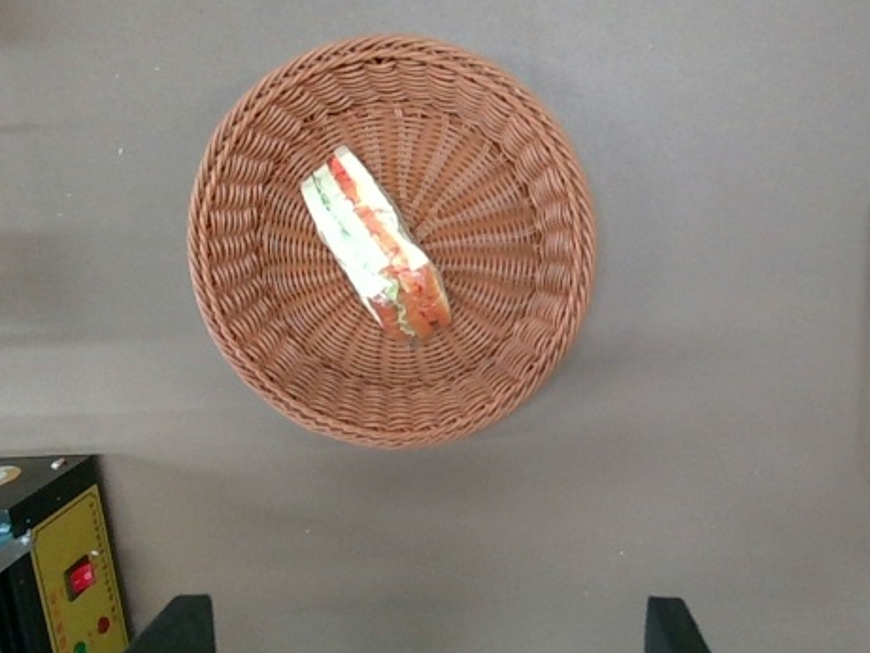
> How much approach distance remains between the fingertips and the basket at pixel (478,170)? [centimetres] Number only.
41.9
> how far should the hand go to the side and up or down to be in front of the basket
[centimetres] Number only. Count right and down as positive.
(0.6, -13.9)
